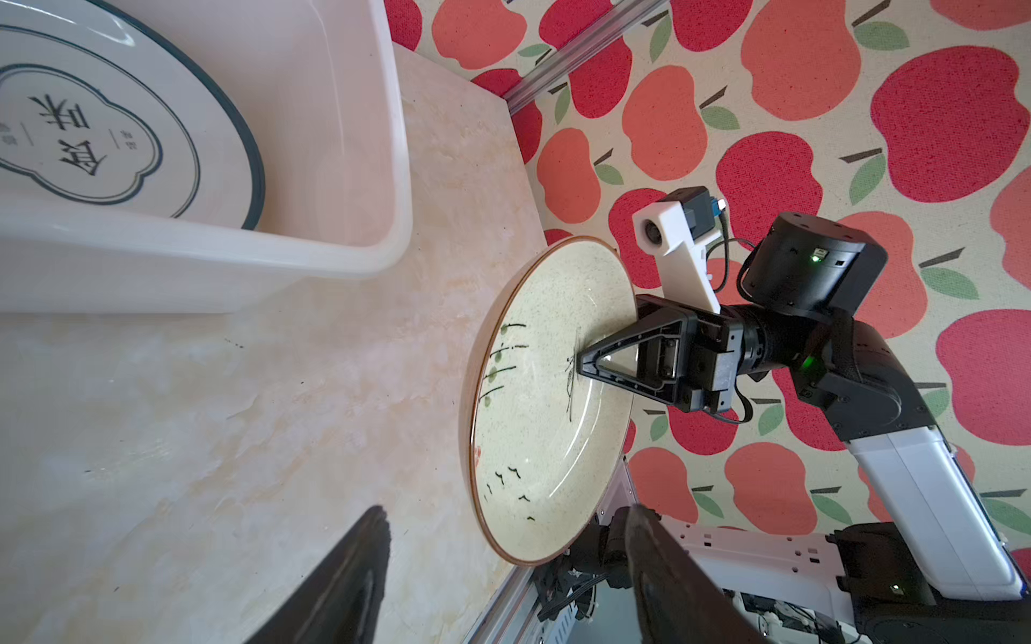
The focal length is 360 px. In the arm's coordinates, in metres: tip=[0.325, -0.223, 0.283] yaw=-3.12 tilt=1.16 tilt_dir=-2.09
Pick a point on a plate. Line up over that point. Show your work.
Plate: pixel (546, 401)
Going straight down, the gripper lands at: (203, 509)
Offset right in the image ≈ 0.115 m
Offset up in the image ≈ 0.059 m
Image right, in the arm's axes = (cos(yaw), sin(yaw)) = (cos(-3.12), sin(-3.12)) = (-1.000, -0.022)
Image up, in the arm's axes = (-sin(yaw), cos(yaw)) = (0.022, -1.000)
Move = offset right · image right + offset up · image up = 0.115 · (-1.000, -0.022) + 0.059 · (0.022, -1.000) = (-0.114, -0.062) m
Goal = tip + move = (0.325, -0.223) + (-0.114, -0.062) = (0.211, -0.285) m
Length of the move = √((-0.114)² + (-0.062)²) = 0.130 m
Lined up before moving (within 0.02 m)? 0.130 ≥ 0.02, so no
